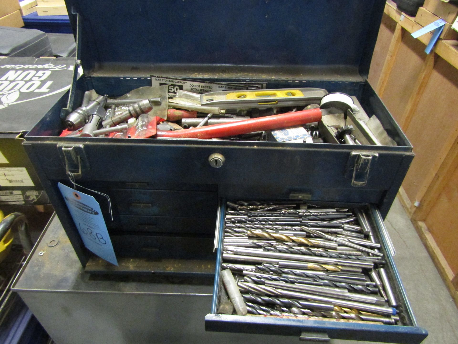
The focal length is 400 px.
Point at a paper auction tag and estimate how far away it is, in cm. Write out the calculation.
Location: (89, 223)
Opposite edges: (59, 182), (116, 265)
Span in pixels = sqrt((116 - 59)^2 + (265 - 182)^2) = 101 px
Physical span: about 15.0 cm
Depth = focal length * physical span / span in pixels = 400 * 15.0 / 101 = 59.4 cm
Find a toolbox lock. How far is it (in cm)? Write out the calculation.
Location: (360, 167)
Opposite edges: (351, 185), (366, 152)
Span in pixels = sqrt((366 - 351)^2 + (185 - 152)^2) = 36 px
Physical span: about 4.9 cm
Depth = focal length * physical span / span in pixels = 400 * 4.9 / 36 = 54.4 cm
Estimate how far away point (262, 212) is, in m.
0.58
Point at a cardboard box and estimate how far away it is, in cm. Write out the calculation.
Location: (51, 10)
Opposite edges: (36, 10), (66, 10)
Span in pixels = 66 - 36 = 30 px
Physical span: about 10.0 cm
Depth = focal length * physical span / span in pixels = 400 * 10.0 / 30 = 133.3 cm
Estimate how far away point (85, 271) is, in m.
0.70
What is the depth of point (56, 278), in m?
0.69
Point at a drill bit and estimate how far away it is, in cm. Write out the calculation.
Location: (314, 298)
Opposite edges: (237, 284), (395, 312)
Span in pixels = sqrt((395 - 237)^2 + (312 - 284)^2) = 160 px
Physical span: about 19.5 cm
Depth = focal length * physical span / span in pixels = 400 * 19.5 / 160 = 48.8 cm
